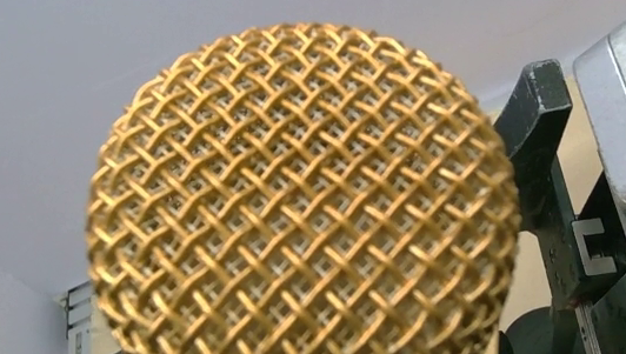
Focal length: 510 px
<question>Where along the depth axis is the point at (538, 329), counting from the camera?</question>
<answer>45.4 centimeters</answer>
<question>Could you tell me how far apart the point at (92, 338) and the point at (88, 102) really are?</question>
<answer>30.1 centimeters</answer>
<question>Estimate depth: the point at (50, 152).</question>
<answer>57.3 centimeters</answer>
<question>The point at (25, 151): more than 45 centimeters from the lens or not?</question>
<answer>Yes</answer>
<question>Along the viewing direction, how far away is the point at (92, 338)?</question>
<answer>64.9 centimeters</answer>
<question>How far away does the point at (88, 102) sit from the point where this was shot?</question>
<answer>54.8 centimeters</answer>
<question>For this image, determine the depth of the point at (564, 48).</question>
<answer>67.6 centimeters</answer>
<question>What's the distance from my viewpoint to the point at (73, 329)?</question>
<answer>68.5 centimeters</answer>
